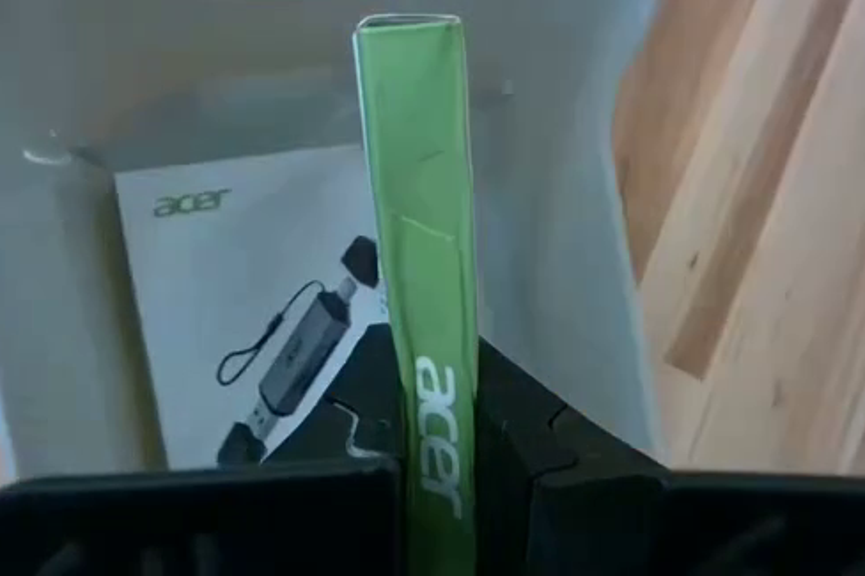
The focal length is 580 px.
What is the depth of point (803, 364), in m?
0.244
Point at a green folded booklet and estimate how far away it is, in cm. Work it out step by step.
Location: (419, 275)
Edges: (386, 298), (475, 293)
Span in pixels = √((475 − 386)² + (298 − 293)²) = 89 px
True span ≈ 1.2 cm
Distance from the camera = focal length × true span ÷ span in pixels = 580 × 1.2 ÷ 89 = 7.8 cm
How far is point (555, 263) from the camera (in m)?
0.183
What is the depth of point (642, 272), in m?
0.222
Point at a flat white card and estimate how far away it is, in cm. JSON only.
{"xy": [247, 302], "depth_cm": 17.5}
